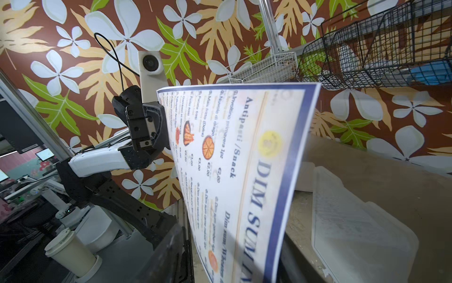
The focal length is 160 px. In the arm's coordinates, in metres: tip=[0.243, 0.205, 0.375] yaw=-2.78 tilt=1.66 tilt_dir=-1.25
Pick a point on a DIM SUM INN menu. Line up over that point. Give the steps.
DIM SUM INN menu: at (237, 128)
Going straight down, the gripper lands at: (226, 231)
Offset right in the picture ≈ 0.028 m
Offset up in the picture ≈ 0.000 m
Picture right, in the arm's axes = (cos(yaw), sin(yaw)) = (cos(-2.78), sin(-2.78)) = (-0.935, -0.354)
Picture up, in the arm's axes = (-sin(yaw), cos(yaw)) = (0.354, -0.935)
Move = offset right × picture right + offset up × picture up = 0.028 × (-0.935, -0.354) + 0.000 × (0.354, -0.935) = (-0.026, -0.010) m
Goal = tip + move = (0.243, 0.205) + (-0.026, -0.010) = (0.217, 0.195) m
Distance to move = √((-0.026)² + (-0.010)²) = 0.028 m
Already lined up (within 0.02 m)? 0.028 ≥ 0.02, so no
